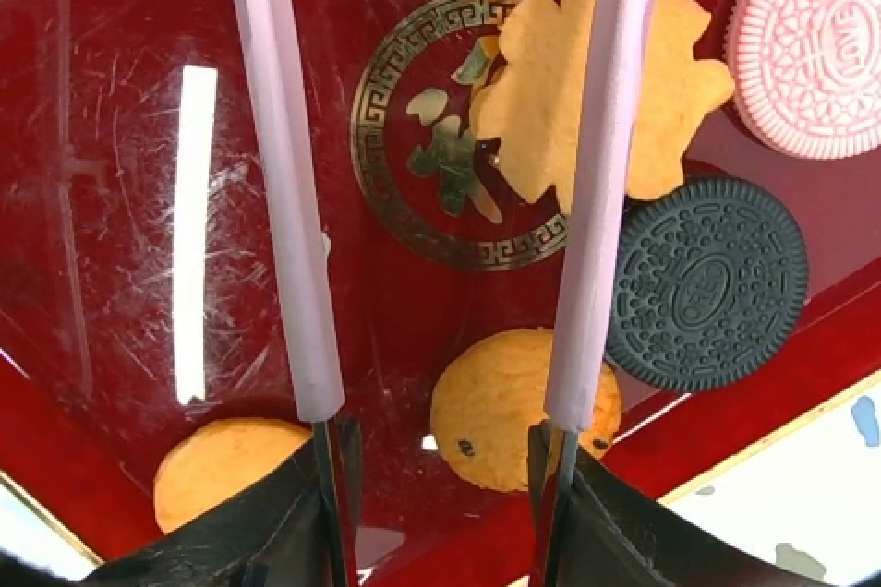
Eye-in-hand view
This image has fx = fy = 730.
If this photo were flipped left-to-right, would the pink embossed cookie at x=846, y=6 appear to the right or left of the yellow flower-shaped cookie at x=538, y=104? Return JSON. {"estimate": "left"}
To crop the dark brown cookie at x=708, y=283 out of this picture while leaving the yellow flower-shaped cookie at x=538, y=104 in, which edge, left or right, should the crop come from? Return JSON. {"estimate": "right"}
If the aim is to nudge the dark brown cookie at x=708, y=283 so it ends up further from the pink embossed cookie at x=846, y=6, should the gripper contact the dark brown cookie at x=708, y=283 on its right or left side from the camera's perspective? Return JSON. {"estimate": "right"}
